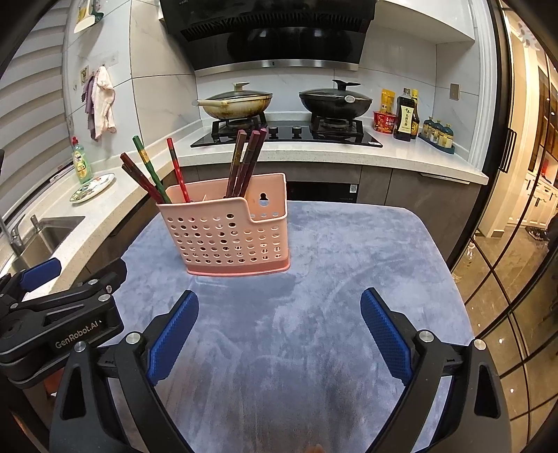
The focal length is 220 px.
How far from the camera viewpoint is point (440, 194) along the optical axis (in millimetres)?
698

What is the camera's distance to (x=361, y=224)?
434mm

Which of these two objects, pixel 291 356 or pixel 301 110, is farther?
pixel 301 110

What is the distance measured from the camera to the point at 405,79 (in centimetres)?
85.1

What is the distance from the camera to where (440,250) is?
0.887 m

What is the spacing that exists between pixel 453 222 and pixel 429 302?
2.570 feet

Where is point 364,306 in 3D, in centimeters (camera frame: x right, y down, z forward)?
(4.8, 4.1, 11.2)

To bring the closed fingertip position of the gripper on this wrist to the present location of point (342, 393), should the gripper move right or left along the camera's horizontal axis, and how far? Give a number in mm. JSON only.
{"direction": "right", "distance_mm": 71}

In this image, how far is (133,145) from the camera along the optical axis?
66.6 cm

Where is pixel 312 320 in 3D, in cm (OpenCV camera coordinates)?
(4.4, 11.8, 27.7)

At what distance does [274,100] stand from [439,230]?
1093mm

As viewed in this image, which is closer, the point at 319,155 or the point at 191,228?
the point at 191,228

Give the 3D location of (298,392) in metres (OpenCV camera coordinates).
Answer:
(0.021, 0.183, 0.199)

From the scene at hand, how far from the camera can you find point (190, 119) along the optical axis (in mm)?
1007

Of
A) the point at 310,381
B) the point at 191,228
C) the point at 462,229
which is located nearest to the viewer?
the point at 310,381

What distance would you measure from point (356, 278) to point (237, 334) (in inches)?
7.91

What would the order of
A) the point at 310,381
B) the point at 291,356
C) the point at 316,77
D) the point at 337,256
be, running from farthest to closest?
the point at 316,77 → the point at 337,256 → the point at 291,356 → the point at 310,381

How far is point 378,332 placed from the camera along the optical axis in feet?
0.299

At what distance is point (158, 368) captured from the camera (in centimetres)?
6.3

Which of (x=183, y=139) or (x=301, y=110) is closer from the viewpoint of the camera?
(x=183, y=139)

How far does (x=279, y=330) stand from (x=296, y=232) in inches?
8.18

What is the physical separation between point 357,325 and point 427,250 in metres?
0.234

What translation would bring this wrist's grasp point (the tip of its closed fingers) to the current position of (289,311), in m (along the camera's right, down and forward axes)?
(0.011, 0.072, 0.162)

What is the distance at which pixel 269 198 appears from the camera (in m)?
0.325

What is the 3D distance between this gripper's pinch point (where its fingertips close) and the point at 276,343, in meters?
0.162

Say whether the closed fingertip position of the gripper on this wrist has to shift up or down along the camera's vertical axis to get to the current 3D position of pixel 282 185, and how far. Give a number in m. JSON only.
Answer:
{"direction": "up", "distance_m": 0.106}

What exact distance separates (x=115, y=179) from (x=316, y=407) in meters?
0.845
